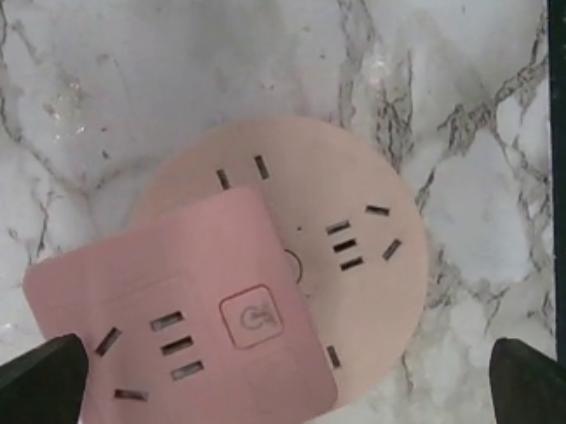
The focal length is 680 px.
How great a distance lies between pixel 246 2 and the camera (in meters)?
0.249

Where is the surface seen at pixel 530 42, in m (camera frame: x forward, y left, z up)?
(0.260, -0.094, 0.064)

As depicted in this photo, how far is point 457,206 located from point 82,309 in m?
0.152

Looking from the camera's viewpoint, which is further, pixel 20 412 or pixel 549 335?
pixel 549 335

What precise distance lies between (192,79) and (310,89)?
4.2 cm

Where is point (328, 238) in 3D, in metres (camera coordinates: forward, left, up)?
(0.225, -0.015, -0.009)

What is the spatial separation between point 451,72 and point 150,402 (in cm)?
16.7

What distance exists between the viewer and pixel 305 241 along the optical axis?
0.735 feet

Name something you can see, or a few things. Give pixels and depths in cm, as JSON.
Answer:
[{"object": "socket", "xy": [209, 330], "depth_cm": 16.0}]

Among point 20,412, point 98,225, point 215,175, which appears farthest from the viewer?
point 98,225

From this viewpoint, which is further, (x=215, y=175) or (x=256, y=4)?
(x=256, y=4)

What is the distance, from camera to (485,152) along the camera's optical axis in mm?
258

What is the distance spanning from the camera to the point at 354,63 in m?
0.253

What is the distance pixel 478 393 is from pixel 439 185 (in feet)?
0.270

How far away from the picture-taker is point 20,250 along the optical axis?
241 mm

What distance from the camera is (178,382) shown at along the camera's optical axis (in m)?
0.160

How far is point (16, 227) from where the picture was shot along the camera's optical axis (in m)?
0.241

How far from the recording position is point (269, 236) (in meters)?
0.161
